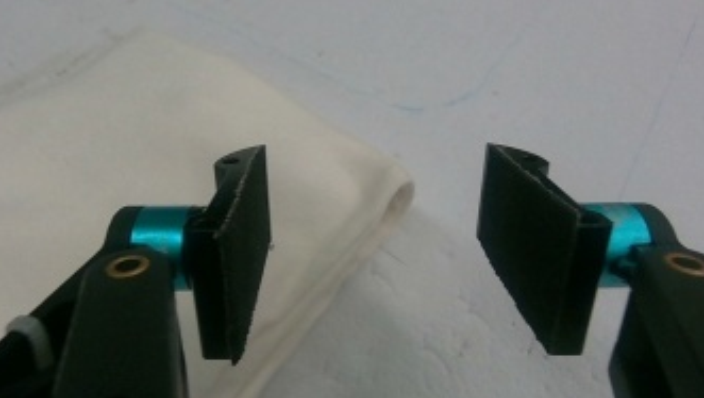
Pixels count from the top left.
Query: How far does the spot at pixel <84, 26> sit from the cloth @ <39, 194>, in cm?
Result: Taking depth into account, the cloth @ <39, 194> and the spot at pixel <84, 26> are 12 cm apart.
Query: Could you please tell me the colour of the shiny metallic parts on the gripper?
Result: Teal blue
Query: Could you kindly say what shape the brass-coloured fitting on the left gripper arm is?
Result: Round, like a ring
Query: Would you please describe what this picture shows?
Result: Two black gripper fingers with shiny teal parts are held open above a folded cream cloth lying on a pale, marked surface.
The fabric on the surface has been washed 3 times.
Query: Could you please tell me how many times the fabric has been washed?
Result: The fabric has been washed 3 times.
